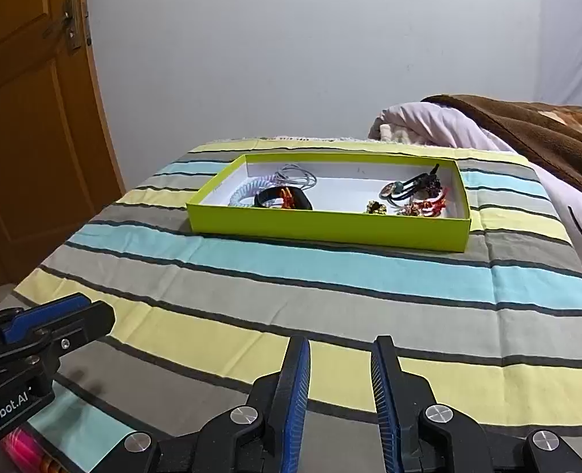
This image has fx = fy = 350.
In terms of distance to the camera, which is greater: the spot at pixel 124,11 or the spot at pixel 141,466? Reply in plain English.
Answer: The spot at pixel 124,11, by depth.
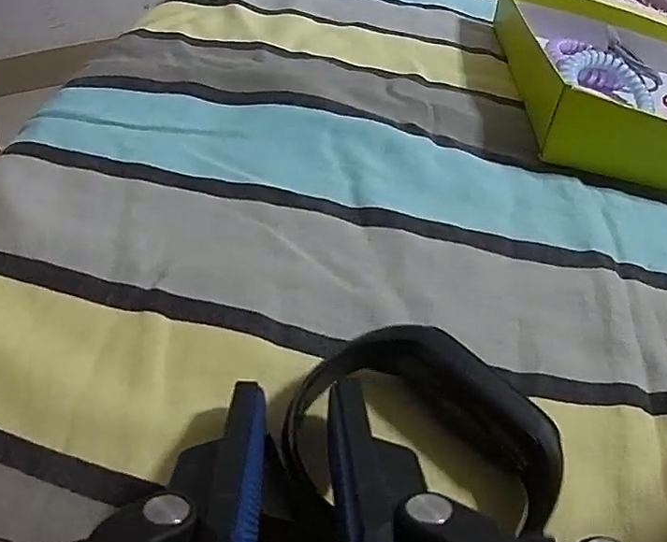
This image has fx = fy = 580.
In terms of distance to the camera, which is greater: the spot at pixel 334,270 or the spot at pixel 38,465? Reply in plain English.
Answer: The spot at pixel 334,270, by depth.
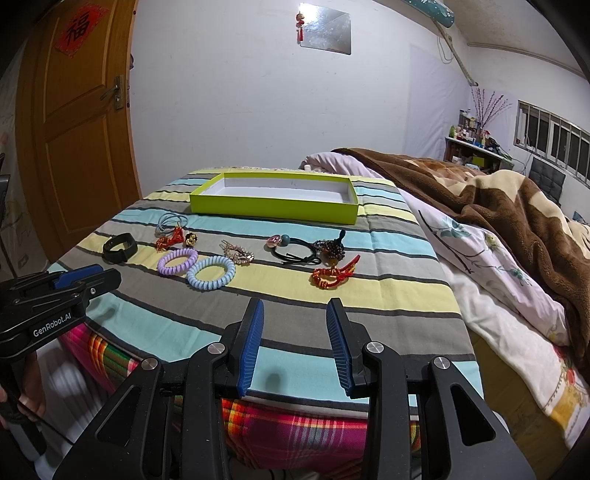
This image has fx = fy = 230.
In terms of distance to the camera, which is greater: the spot at pixel 403,291 or the spot at pixel 303,111? Reply in plain English.
Answer: The spot at pixel 303,111, by depth.
